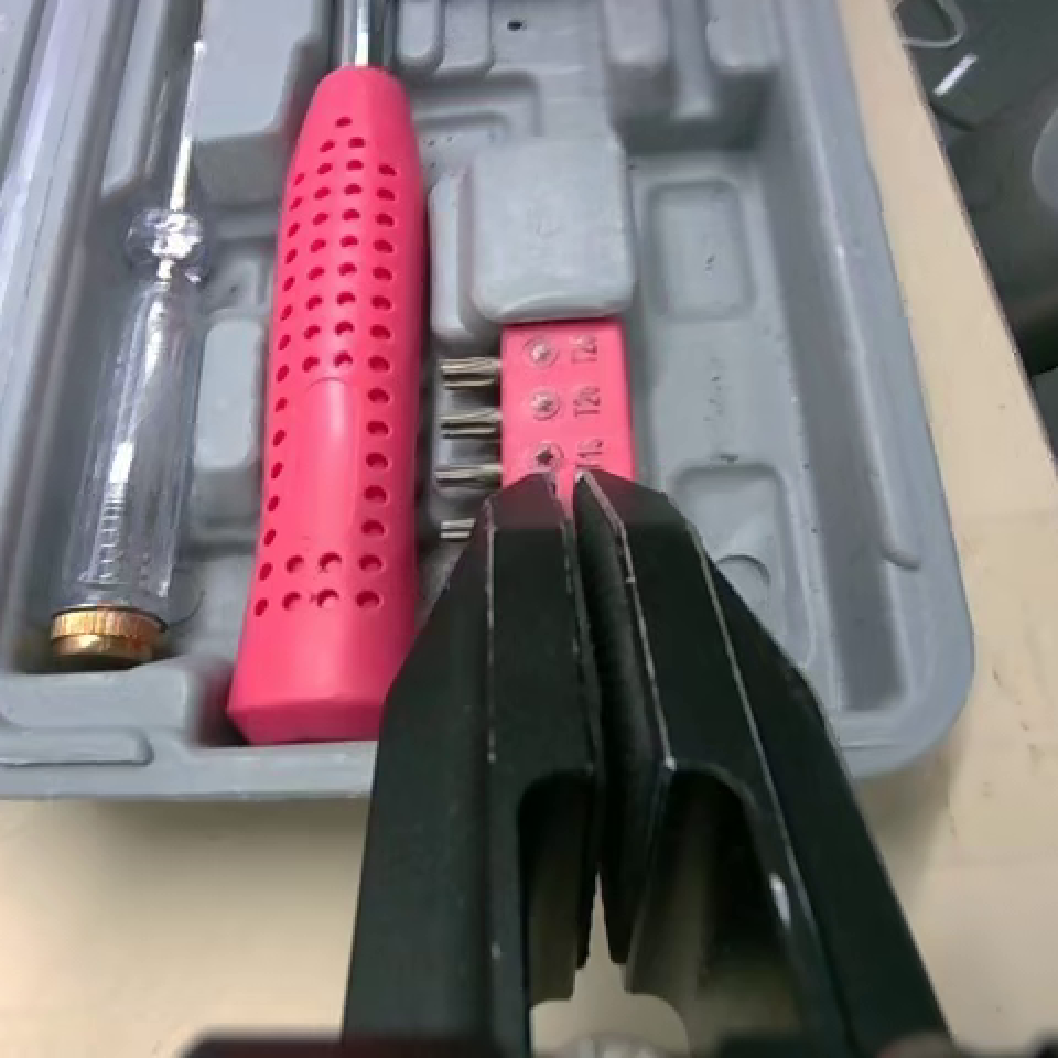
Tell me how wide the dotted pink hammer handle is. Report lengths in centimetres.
2 cm
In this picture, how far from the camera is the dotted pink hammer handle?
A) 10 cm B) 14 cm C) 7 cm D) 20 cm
A
